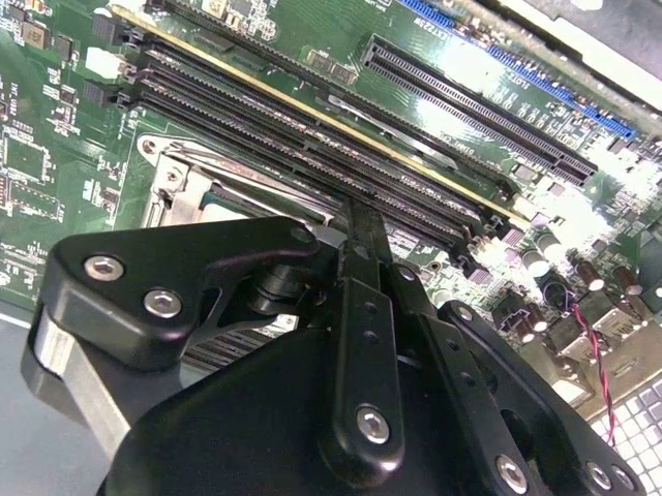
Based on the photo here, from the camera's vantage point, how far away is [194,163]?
0.16 metres

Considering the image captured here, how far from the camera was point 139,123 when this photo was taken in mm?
154

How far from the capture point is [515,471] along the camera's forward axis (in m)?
0.06

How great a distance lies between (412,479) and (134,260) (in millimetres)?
61

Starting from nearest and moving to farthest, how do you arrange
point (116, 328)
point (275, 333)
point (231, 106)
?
1. point (116, 328)
2. point (231, 106)
3. point (275, 333)

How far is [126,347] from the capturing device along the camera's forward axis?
6.6 centimetres

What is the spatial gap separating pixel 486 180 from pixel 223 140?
9.7cm

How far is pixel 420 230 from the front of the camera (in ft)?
0.55

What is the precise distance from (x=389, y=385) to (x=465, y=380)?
2.0 cm

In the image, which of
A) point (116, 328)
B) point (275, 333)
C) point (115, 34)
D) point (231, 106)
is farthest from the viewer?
point (275, 333)

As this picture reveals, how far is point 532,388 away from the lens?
0.10 meters

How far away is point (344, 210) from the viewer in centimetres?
15.5

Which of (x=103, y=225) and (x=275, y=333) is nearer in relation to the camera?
(x=103, y=225)

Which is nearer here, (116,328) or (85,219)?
(116,328)

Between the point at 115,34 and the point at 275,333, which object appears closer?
the point at 115,34

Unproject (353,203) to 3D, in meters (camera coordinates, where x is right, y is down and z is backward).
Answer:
(0.009, -0.016, -0.157)

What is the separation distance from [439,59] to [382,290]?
0.261 ft

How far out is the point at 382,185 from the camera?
158 mm

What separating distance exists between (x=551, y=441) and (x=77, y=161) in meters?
0.18

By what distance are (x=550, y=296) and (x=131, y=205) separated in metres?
0.18

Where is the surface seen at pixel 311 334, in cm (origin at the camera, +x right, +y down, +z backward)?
(-0.4, 1.8, -8.5)

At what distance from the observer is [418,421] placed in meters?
0.07

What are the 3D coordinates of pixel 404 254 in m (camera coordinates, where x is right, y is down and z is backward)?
(0.033, 0.004, -0.179)
